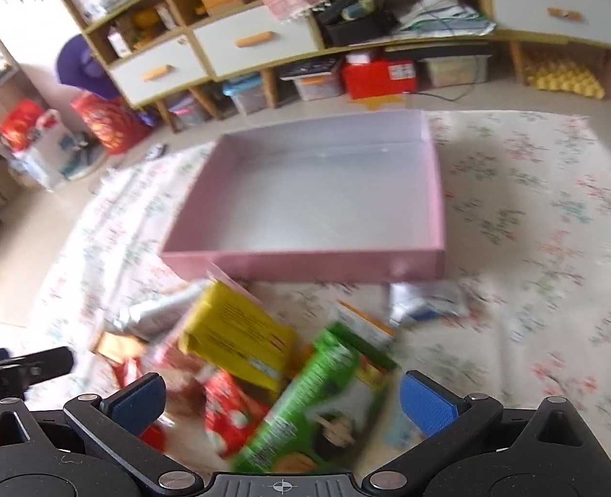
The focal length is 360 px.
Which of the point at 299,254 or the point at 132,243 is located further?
the point at 132,243

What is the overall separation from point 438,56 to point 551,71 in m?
0.432

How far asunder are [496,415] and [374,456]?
143 millimetres

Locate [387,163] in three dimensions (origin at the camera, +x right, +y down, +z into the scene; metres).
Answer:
(0.090, -0.094, 0.382)

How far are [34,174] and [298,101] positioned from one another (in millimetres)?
1425

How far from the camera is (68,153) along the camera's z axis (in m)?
1.520

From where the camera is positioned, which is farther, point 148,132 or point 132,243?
point 148,132

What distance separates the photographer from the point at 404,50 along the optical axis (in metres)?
0.946

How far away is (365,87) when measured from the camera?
1071mm

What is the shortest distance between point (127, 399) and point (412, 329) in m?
0.217

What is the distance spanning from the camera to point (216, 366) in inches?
9.96

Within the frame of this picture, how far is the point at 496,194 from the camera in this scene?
0.317m

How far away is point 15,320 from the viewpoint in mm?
1014

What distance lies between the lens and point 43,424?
0.208 ft

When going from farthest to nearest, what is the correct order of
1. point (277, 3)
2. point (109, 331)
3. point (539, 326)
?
point (277, 3) > point (109, 331) > point (539, 326)

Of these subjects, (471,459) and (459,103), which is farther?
(459,103)

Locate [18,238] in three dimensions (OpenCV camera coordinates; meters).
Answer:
(-1.486, -0.099, 1.444)

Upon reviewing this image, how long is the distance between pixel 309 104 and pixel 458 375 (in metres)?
1.119

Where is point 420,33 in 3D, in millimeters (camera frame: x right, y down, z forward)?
(338, -630, 875)

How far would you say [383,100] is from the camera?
106.5 centimetres

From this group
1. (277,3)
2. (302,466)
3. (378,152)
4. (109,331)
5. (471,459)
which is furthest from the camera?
(277,3)

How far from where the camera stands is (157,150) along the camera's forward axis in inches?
51.55

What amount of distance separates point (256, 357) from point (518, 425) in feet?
0.622
